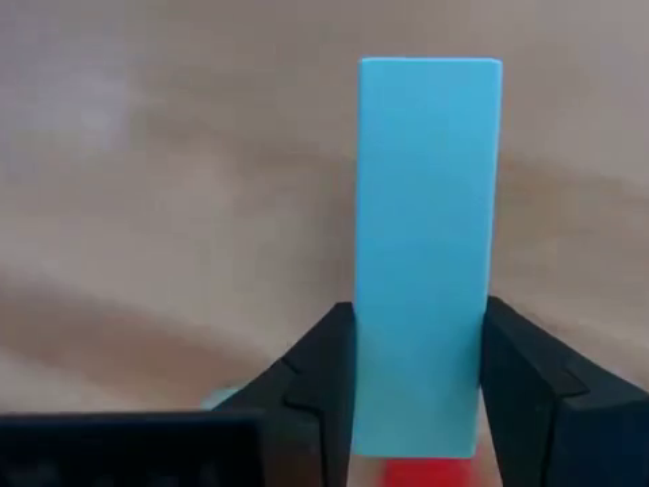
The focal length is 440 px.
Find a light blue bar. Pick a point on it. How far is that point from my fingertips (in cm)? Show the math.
Where the fingertips would meet: at (413, 320), depth ≈ 10.9 cm
Light blue bar: at (429, 244), depth ≈ 9.0 cm
Ahead = object depth − fingertip depth = 9.0 − 10.9 = -1.9 cm
Right of the fingertips ≈ 0.1 cm
Down from the fingertips ≈ -1.9 cm
Total distance = √(ahead² + right² + down²) = √((-1.9)² + 0.1² + (-1.9)²) = 2.7 cm
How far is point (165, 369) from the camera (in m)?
0.17
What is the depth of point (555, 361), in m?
0.07
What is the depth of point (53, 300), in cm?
17.4
